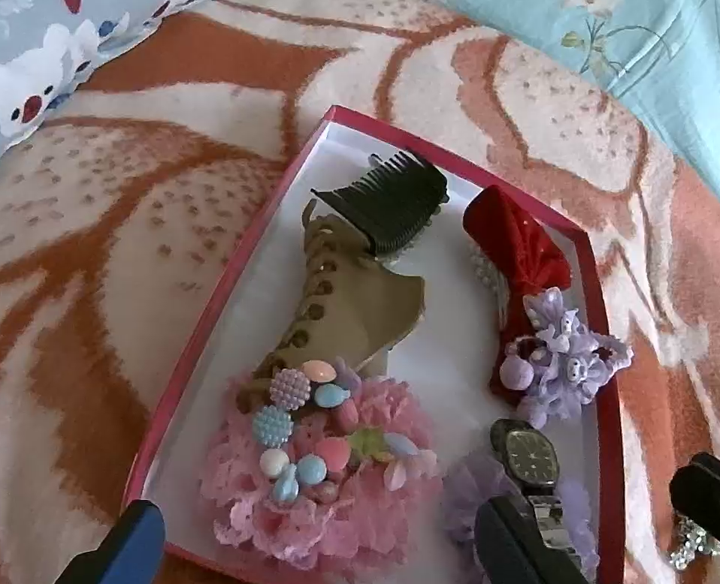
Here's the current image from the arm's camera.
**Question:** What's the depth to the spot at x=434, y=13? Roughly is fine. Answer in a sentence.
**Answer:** Measured from the camera, the spot at x=434, y=13 is 47 cm away.

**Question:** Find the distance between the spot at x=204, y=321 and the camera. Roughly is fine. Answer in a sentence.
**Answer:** Measured from the camera, the spot at x=204, y=321 is 21 cm away.

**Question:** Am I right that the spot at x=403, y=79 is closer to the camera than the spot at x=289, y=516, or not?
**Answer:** No

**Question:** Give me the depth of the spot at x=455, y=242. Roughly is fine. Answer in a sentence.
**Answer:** The distance from the camera to the spot at x=455, y=242 is 33 cm.

